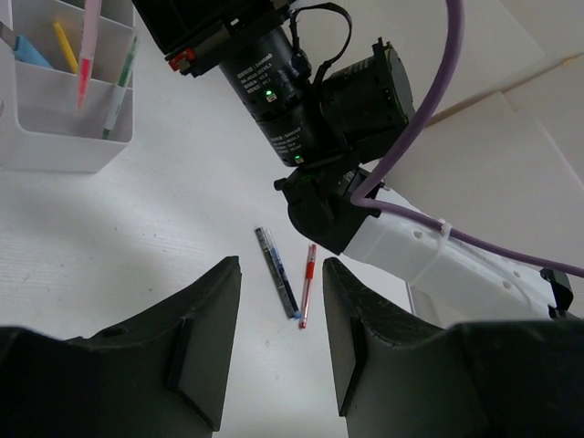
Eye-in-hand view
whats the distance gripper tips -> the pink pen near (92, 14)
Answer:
24.2 centimetres
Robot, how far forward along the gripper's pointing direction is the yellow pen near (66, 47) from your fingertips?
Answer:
23.3 centimetres
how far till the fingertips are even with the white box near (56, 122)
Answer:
20.8 centimetres
